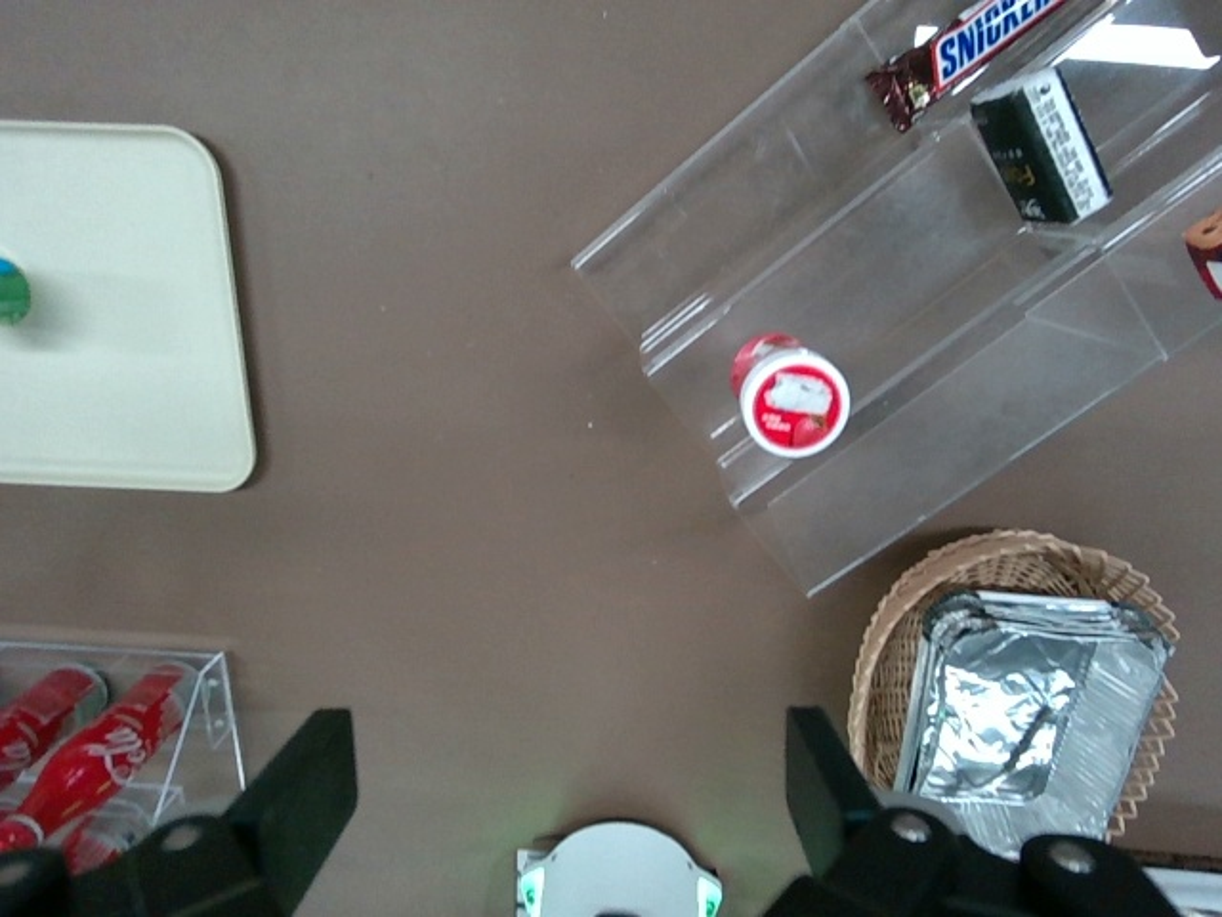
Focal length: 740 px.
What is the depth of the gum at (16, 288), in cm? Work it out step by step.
True size ≈ 4.2 cm
Endpoints: (16, 266), (16, 323)
Size in pixels = 323 - 266 = 57 px
Depth = focal length · true size / size in pixels = 740 · 4.2 / 57 = 54.5 cm
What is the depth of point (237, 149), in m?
0.511
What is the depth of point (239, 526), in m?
0.603
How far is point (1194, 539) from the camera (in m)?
0.574
